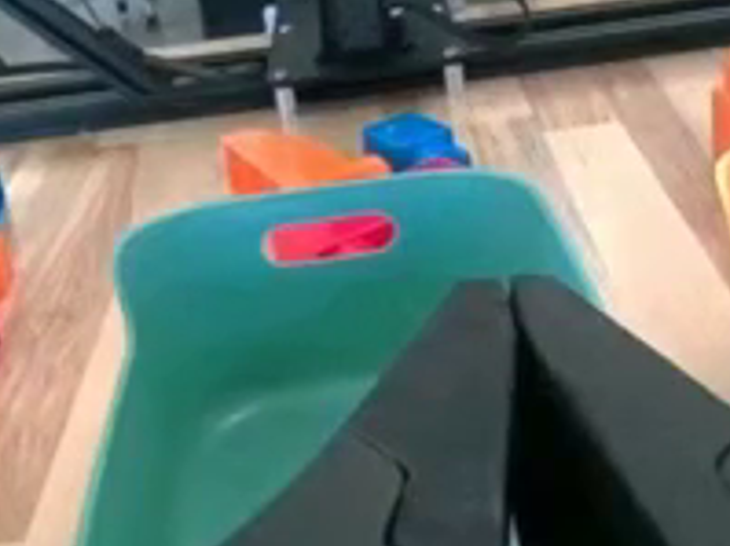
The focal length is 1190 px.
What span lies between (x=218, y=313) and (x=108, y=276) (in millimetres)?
162

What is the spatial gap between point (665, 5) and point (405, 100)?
208 mm

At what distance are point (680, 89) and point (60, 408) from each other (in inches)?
16.26

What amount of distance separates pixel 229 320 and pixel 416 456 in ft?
1.19

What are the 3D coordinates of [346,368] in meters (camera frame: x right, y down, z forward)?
(-0.007, 0.034, 0.444)

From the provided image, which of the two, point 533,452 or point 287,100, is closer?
point 533,452

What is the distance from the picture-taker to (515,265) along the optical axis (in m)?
0.41

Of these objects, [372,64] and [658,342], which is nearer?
[658,342]

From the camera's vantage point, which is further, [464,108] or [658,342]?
[464,108]

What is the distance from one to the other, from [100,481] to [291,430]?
0.342 ft

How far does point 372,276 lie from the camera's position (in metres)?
0.43

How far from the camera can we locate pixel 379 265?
431 millimetres

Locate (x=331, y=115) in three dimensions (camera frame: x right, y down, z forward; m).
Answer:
(-0.020, -0.099, 0.727)

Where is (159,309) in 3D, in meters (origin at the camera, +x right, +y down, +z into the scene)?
(-0.071, 0.012, 0.414)

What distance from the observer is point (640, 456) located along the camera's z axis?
0.07m

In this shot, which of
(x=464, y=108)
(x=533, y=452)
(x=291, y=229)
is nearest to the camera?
(x=533, y=452)

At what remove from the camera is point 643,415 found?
76mm

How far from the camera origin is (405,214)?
0.42 metres

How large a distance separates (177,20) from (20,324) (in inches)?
28.17

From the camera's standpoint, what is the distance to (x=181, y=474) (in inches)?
16.08

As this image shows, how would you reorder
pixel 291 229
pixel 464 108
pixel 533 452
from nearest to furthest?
1. pixel 533 452
2. pixel 291 229
3. pixel 464 108

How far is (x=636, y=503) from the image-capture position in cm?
6.6

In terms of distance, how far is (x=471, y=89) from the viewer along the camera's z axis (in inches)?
29.29
